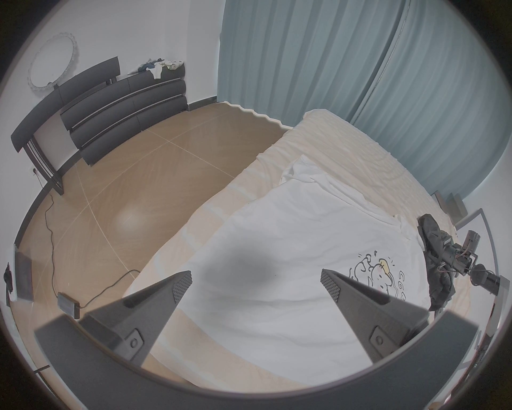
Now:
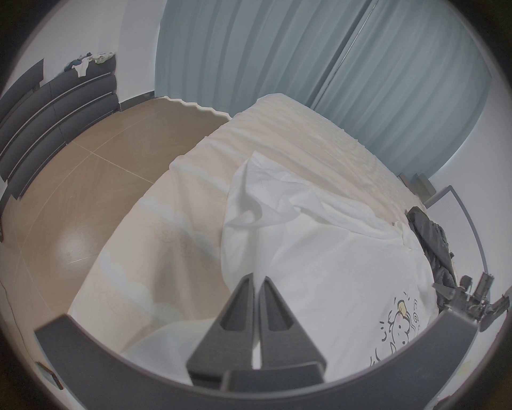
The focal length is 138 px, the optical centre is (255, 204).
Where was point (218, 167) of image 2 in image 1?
[281, 161]
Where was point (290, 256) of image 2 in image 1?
[308, 197]
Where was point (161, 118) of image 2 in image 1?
[224, 120]
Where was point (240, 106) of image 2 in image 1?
[291, 115]
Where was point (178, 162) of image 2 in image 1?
[261, 156]
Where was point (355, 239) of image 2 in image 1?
[347, 205]
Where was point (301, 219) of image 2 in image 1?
[316, 187]
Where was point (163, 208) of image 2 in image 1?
[259, 172]
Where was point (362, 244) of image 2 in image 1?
[352, 209]
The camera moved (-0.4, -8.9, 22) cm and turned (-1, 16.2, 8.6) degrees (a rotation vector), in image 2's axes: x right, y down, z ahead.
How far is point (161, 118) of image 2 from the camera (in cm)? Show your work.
Match in image 1: (224, 120)
Lens distortion: too large to triangulate
Depth by eye ≈ 90.3 cm
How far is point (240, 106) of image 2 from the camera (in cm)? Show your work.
Match in image 1: (291, 115)
Lens distortion: too large to triangulate
Depth by eye ≈ 114.6 cm
